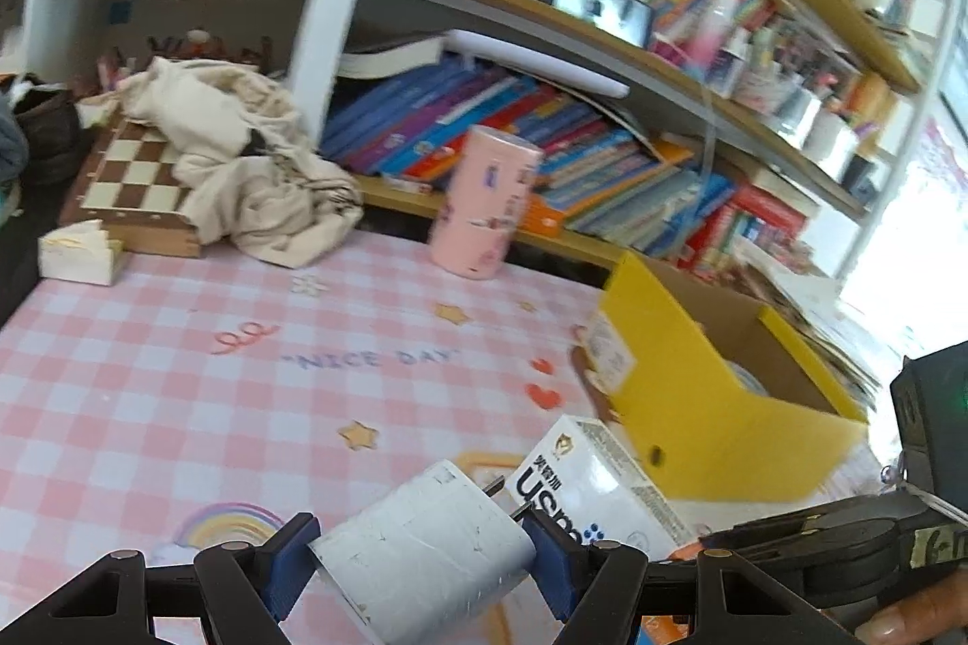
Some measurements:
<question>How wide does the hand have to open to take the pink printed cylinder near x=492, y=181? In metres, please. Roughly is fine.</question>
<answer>0.09 metres</answer>
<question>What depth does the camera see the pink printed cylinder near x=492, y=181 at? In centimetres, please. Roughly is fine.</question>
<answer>49 centimetres</answer>
